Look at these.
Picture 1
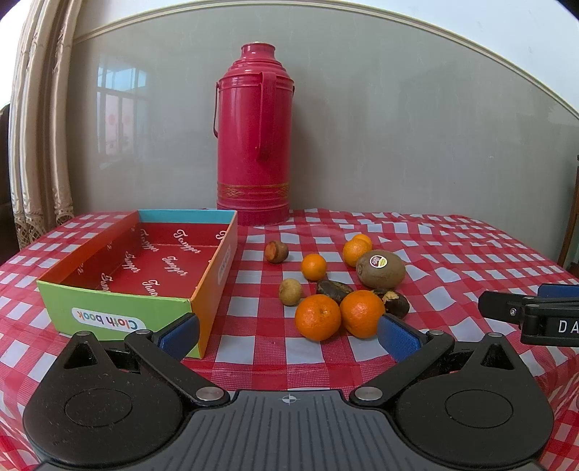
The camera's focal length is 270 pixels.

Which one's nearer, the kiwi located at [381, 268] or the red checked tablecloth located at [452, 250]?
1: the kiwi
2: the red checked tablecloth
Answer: 1: the kiwi
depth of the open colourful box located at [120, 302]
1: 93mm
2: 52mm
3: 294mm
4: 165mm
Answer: 4: 165mm
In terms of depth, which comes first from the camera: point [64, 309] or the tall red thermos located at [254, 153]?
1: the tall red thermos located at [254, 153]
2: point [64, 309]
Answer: 2: point [64, 309]
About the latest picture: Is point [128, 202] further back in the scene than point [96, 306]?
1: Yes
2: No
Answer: 1: Yes
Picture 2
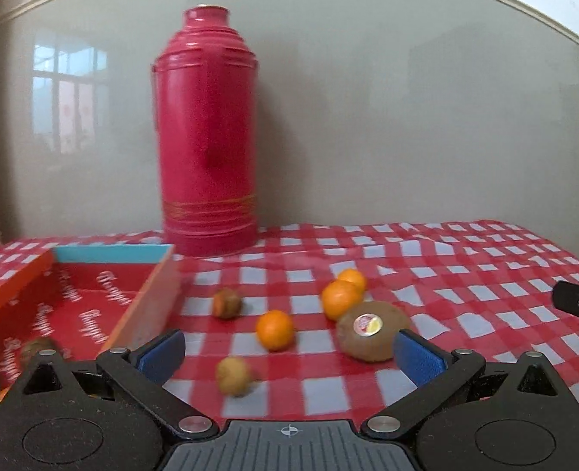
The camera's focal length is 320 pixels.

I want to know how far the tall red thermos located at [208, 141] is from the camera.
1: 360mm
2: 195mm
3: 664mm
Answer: 1: 360mm
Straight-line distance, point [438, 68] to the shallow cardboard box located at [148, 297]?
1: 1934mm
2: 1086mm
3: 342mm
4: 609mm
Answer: 4: 609mm
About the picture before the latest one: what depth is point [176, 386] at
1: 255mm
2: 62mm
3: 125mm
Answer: 2: 62mm
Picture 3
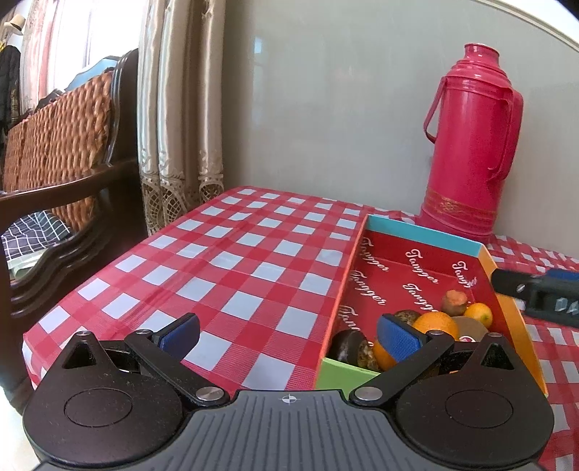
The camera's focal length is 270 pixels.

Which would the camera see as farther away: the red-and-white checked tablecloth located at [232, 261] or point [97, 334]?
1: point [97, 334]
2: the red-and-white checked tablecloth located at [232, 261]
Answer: 2: the red-and-white checked tablecloth located at [232, 261]
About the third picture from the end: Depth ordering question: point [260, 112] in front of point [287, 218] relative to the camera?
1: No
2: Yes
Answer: 2: Yes
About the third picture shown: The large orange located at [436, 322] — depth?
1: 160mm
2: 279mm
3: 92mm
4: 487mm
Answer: 1: 160mm
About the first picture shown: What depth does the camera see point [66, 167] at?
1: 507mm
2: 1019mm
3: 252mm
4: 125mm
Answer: 1: 507mm
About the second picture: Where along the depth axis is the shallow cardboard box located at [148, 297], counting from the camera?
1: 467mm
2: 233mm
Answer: 2: 233mm
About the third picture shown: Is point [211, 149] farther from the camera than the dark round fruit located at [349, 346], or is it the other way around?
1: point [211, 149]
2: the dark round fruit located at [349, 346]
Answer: 1: point [211, 149]
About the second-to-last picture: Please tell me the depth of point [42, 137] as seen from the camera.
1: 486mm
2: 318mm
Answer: 1: 486mm
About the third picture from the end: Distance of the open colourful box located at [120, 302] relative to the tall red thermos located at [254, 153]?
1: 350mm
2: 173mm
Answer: 1: 350mm
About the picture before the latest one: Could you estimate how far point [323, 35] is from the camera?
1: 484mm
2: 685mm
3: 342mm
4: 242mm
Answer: 1: 484mm
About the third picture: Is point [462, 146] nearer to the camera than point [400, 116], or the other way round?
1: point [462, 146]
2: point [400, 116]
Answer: 1: point [462, 146]
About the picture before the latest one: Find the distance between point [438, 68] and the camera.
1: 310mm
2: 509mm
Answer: 2: 509mm
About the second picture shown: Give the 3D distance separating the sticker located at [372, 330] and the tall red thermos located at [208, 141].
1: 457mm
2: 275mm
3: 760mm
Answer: 2: 275mm
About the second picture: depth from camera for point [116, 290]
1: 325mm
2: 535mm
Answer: 1: 325mm
